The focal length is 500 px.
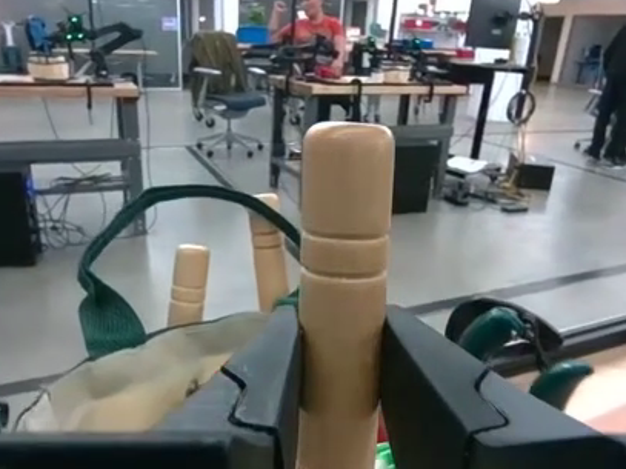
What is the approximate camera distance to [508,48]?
3.815m

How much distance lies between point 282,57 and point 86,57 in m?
1.293

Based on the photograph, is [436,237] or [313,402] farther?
[436,237]

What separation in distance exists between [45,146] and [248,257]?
1183 mm

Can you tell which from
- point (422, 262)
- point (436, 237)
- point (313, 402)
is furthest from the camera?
point (436, 237)

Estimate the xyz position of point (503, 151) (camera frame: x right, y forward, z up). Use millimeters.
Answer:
(1719, 4612, 749)

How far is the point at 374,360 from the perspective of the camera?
9.4 cm

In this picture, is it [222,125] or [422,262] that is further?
[222,125]

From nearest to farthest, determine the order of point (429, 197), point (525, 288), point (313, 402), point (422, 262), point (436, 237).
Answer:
point (313, 402) → point (525, 288) → point (422, 262) → point (436, 237) → point (429, 197)

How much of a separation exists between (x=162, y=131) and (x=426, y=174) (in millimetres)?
2646

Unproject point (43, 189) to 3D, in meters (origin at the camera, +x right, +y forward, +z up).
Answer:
(-1.429, 2.568, 0.237)

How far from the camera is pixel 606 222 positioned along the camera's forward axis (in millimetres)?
3559

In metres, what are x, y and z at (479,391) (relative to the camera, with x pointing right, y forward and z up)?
(0.022, 0.068, -0.021)

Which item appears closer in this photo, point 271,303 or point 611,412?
point 271,303

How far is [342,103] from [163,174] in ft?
4.984

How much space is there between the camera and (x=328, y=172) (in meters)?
0.085

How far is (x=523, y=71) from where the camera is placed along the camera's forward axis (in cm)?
384.2

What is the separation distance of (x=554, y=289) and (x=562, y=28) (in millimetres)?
4182

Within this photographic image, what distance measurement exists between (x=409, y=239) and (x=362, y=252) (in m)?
3.032

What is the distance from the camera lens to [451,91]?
3472 millimetres

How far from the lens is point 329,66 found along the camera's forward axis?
11.211 ft

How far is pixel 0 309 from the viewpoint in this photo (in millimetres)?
2038

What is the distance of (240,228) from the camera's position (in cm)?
308.8
